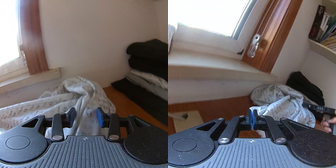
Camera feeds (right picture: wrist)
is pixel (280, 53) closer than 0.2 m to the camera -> Nope.
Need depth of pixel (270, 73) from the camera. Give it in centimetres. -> 40.8 cm.
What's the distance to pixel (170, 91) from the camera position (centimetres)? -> 16.2 cm.
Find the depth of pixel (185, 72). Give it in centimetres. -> 14.3 cm.
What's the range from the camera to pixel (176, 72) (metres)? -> 0.129 m.
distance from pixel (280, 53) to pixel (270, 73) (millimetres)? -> 107 mm.
